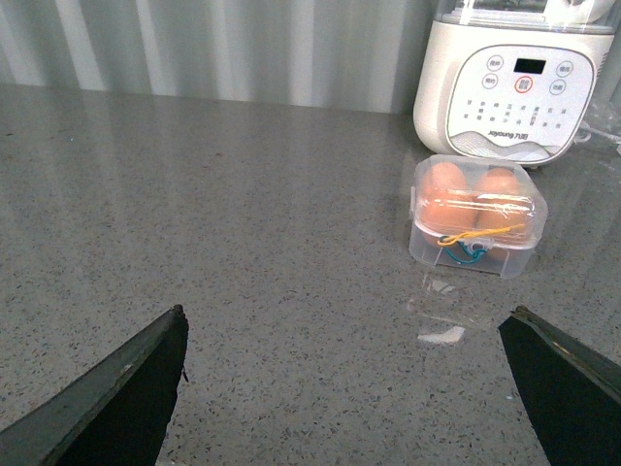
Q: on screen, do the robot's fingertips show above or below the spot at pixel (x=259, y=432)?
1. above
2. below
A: 1
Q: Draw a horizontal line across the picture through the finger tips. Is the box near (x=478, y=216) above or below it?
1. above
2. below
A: 1
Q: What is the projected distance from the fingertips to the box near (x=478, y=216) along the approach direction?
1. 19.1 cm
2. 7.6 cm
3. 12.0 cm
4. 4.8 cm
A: 1
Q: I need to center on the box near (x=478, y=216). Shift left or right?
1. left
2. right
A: 2
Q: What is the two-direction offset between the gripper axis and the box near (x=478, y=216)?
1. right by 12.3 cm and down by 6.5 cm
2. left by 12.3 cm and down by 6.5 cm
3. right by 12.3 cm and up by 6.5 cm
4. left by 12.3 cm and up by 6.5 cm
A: 1
